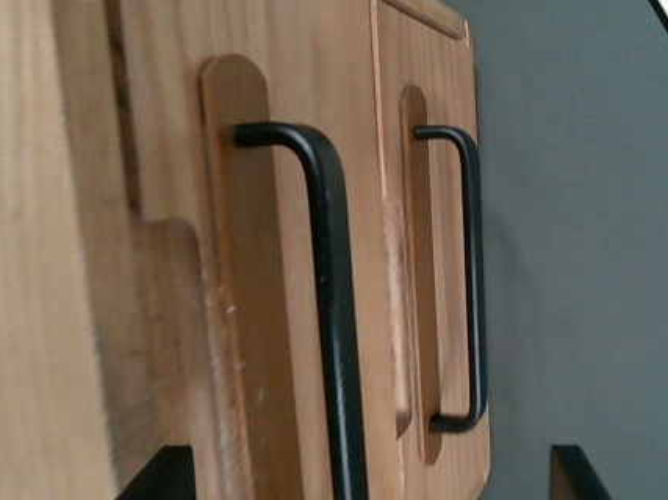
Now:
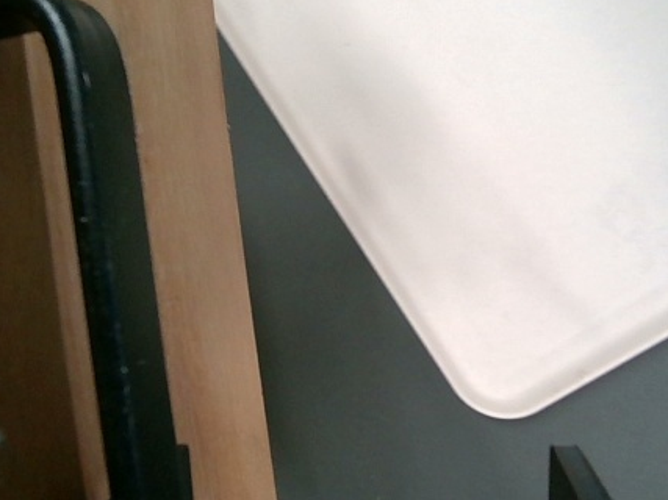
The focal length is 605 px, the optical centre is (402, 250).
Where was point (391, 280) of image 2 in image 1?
out of view
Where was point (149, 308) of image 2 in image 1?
on the gripper
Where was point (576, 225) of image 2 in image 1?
out of view
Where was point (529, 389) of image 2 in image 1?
out of view
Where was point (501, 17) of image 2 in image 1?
out of view
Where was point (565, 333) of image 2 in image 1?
out of view
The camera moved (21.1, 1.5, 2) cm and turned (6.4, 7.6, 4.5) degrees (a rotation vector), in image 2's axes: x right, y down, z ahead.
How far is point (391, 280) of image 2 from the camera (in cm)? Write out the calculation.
In image 1: out of view, so can't triangulate
Depth ≈ 37.6 cm
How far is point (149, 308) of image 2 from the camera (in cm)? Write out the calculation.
In image 1: it moves with the camera, so can't triangulate
Depth ≈ 11.3 cm
